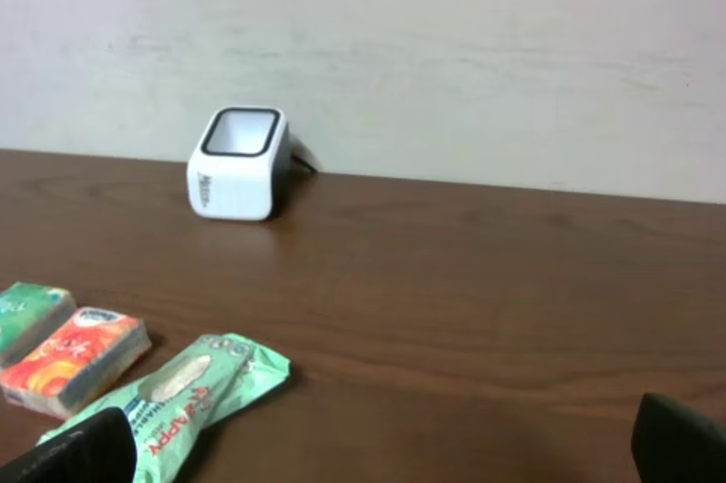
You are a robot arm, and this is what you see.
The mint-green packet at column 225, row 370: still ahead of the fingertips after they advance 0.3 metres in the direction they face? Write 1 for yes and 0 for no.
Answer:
0
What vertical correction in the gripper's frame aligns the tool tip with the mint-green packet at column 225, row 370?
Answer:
Move the gripper 0.105 metres down.
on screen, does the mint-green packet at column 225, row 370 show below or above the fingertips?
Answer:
The mint-green packet at column 225, row 370 appears above the fingertips in the photo.
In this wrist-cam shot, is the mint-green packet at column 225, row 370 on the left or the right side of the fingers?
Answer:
From what I can see, left.
